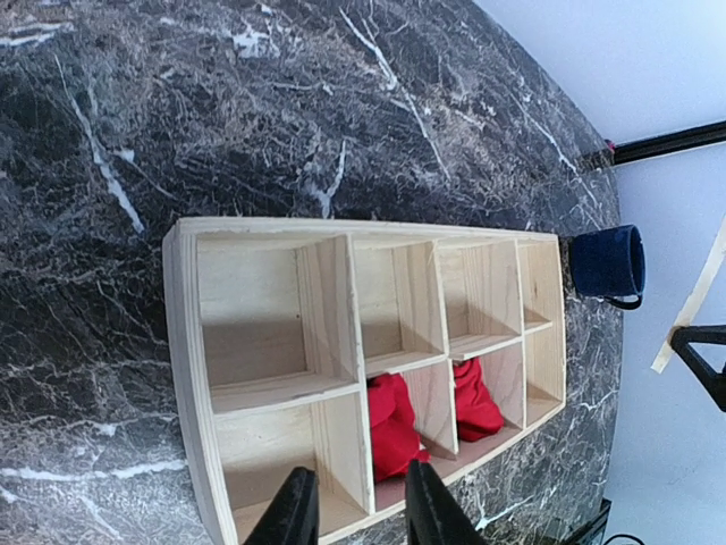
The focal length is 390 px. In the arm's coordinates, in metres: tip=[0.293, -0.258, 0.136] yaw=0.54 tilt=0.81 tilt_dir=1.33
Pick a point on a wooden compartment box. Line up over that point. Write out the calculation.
Wooden compartment box: at (288, 311)
Spot straight below the gripper: (253, 418)
Offset right in the image ~ 0.042 m
Offset up in the image ~ 0.046 m
Image right, in the arm's axes = (cos(yaw), sin(yaw)) = (cos(0.54), sin(0.54)) = (0.858, 0.514)
Image up, in the arm's axes = (-sin(yaw), cos(yaw)) = (-0.514, 0.858)
Move = offset right * image right + offset up * image up = 0.042 * (0.858, 0.514) + 0.046 * (-0.514, 0.858) = (0.012, 0.061) m
New position = tip + move = (0.293, -0.258) + (0.012, 0.061) = (0.305, -0.197) m
Length of the move = sqrt(0.012**2 + 0.061**2) = 0.062 m
Already lined up (within 0.02 m)? 0.062 >= 0.02, so no
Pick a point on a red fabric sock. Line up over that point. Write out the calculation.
Red fabric sock: at (480, 419)
Spot straight below the gripper: (253, 418)
Offset right in the image ~ 0.176 m
Offset up in the image ~ -0.035 m
Image right, in the arm's axes = (cos(yaw), sin(yaw)) = (cos(0.54), sin(0.54)) = (0.858, 0.514)
Image up, in the arm's axes = (-sin(yaw), cos(yaw)) = (-0.514, 0.858)
Move = offset right * image right + offset up * image up = 0.176 * (0.858, 0.514) + (-0.035) * (-0.514, 0.858) = (0.169, 0.060) m
New position = tip + move = (0.293, -0.258) + (0.169, 0.060) = (0.462, -0.198) m
Length of the move = sqrt(0.169**2 + 0.060**2) = 0.179 m
Already lined up (within 0.02 m)? 0.179 >= 0.02, so no
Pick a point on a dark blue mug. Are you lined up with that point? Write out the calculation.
Dark blue mug: at (606, 258)
Spot straight below the gripper: (253, 418)
Offset right in the image ~ 0.420 m
Offset up in the image ~ 0.102 m
Image right, in the arm's axes = (cos(yaw), sin(yaw)) = (cos(0.54), sin(0.54)) = (0.858, 0.514)
Image up, in the arm's axes = (-sin(yaw), cos(yaw)) = (-0.514, 0.858)
Move = offset right * image right + offset up * image up = 0.420 * (0.858, 0.514) + 0.102 * (-0.514, 0.858) = (0.308, 0.303) m
New position = tip + move = (0.293, -0.258) + (0.308, 0.303) = (0.601, 0.045) m
Length of the move = sqrt(0.308**2 + 0.303**2) = 0.432 m
Lined up (within 0.02 m)? 0.432 >= 0.02, so no
